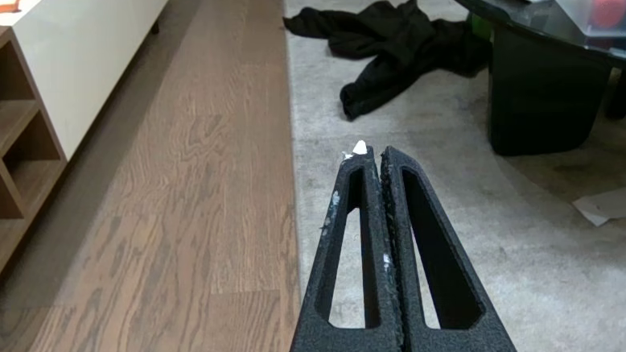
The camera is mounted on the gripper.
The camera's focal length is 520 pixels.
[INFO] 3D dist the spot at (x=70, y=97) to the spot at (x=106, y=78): 205 millimeters
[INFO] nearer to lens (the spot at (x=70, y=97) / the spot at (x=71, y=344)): The spot at (x=71, y=344)
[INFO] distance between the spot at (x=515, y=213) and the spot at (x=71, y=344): 869 millimeters
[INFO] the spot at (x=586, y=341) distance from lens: 831 millimeters
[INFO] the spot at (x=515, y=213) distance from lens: 1080 millimeters
